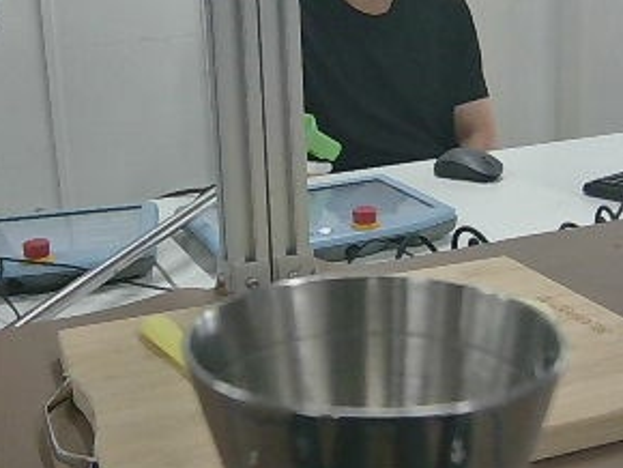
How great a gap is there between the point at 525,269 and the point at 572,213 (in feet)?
1.894

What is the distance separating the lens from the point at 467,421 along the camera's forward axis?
0.115m

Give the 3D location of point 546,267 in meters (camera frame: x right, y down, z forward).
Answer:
(0.179, 0.025, 0.766)

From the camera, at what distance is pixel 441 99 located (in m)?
1.901

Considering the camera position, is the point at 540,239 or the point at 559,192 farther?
the point at 559,192

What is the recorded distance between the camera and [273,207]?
0.712 metres

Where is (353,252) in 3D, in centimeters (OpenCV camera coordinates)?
(4.6, 2.0, 110.9)

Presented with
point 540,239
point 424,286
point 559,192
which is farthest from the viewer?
point 559,192

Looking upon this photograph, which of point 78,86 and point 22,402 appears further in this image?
point 78,86

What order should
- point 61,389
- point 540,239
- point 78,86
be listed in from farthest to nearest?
point 78,86, point 540,239, point 61,389

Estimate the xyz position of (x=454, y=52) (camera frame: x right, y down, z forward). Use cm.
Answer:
(27.4, -34.8, 190.0)

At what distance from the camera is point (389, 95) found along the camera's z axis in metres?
1.865

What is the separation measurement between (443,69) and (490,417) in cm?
182.4

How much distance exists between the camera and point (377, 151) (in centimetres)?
187.1

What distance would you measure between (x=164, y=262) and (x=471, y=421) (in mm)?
1042

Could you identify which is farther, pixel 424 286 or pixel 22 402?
pixel 22 402

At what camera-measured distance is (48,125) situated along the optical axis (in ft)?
8.286

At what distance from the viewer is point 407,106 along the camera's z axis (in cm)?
187.7

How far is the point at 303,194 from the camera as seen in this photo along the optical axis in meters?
0.720

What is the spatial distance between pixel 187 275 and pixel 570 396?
63.5 centimetres

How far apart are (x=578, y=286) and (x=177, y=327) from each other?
29.3cm

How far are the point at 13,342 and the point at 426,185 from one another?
2.782 feet

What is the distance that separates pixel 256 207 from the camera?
706mm
